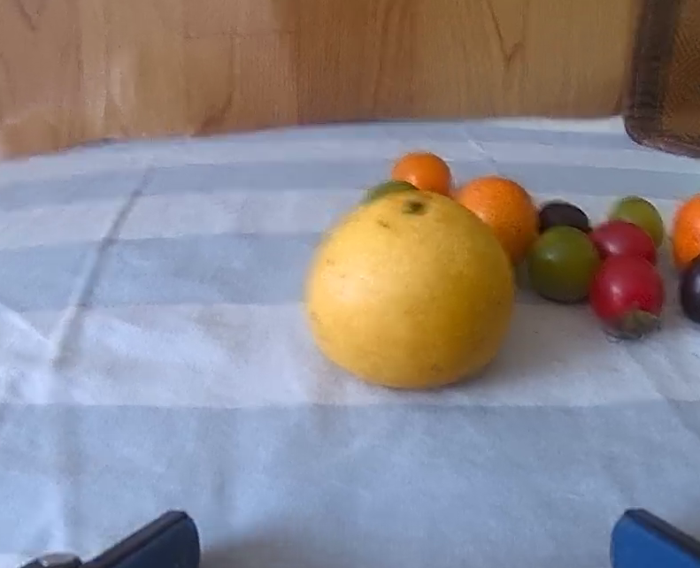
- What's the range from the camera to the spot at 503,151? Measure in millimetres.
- Around 437 millimetres
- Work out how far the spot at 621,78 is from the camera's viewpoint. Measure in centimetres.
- Around 51.6 centimetres
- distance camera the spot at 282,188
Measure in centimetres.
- Around 36.5 centimetres
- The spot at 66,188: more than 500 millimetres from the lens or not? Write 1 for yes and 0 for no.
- 0
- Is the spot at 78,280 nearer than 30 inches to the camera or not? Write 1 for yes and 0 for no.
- 1
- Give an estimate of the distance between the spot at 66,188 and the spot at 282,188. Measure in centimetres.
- Around 14.8 centimetres
